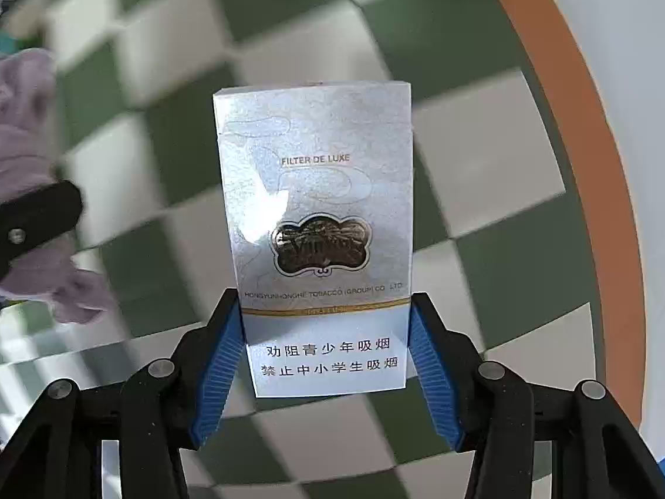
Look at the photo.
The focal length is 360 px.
What's the actual width across the silver-white cigarette pack seen at [320, 219] (centimetres)? Format: JSON

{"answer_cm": 6.0}

